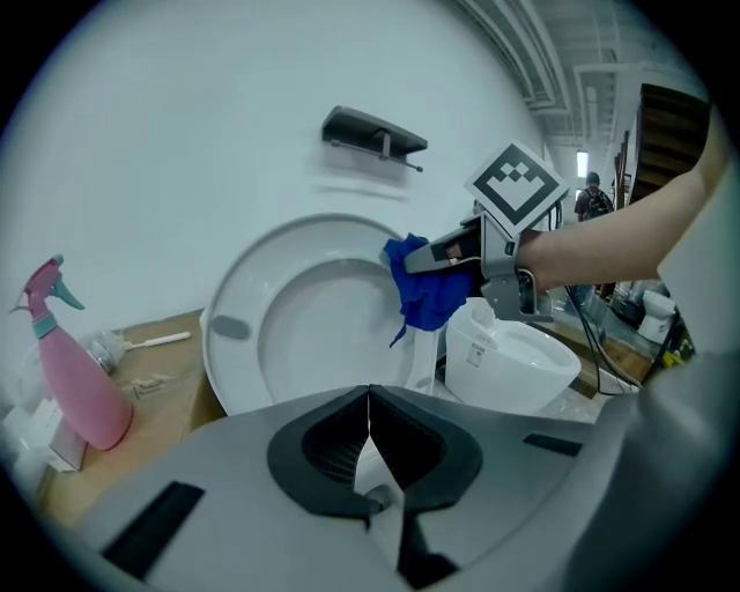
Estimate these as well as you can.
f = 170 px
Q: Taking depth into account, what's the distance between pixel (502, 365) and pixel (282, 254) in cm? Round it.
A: approximately 84 cm
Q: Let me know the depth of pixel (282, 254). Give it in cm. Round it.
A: approximately 18 cm
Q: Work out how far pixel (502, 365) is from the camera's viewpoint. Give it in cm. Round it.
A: approximately 60 cm
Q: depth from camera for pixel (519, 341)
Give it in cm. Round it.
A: approximately 76 cm
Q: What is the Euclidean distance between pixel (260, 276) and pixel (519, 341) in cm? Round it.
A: approximately 114 cm
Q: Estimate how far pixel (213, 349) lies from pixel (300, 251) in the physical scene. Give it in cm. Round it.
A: approximately 15 cm
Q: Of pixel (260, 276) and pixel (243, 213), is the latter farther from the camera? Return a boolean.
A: true
